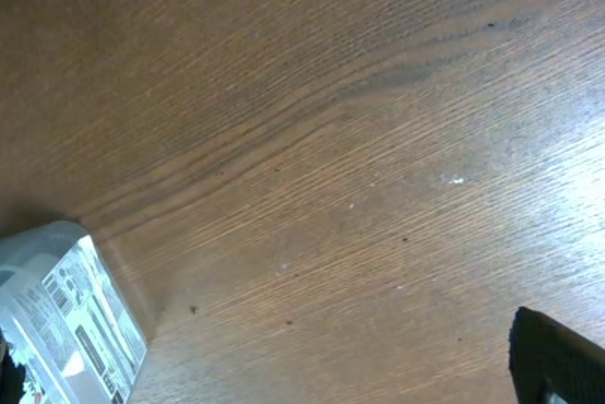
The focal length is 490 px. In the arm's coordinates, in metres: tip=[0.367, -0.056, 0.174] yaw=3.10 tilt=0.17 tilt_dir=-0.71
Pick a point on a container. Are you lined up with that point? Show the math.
Container: pixel (30, 280)
Spot straight below the gripper: (286, 125)
Offset right in the image ≈ -0.117 m
Offset up in the image ≈ -0.065 m
Image right, in the arm's axes = (cos(yaw), sin(yaw)) = (cos(3.10), sin(3.10)) = (-0.999, 0.042)
Image up, in the arm's axes = (-sin(yaw), cos(yaw)) = (-0.042, -0.999)
Move = offset right · image right + offset up · image up = -0.117 · (-0.999, 0.042) + (-0.065) · (-0.042, -0.999) = (0.120, 0.060) m
Goal = tip + move = (0.367, -0.056) + (0.120, 0.060) = (0.487, 0.004) m
Length of the move = √(0.120² + 0.060²) = 0.134 m
Lined up (within 0.02 m)? 0.134 ≥ 0.02, so no
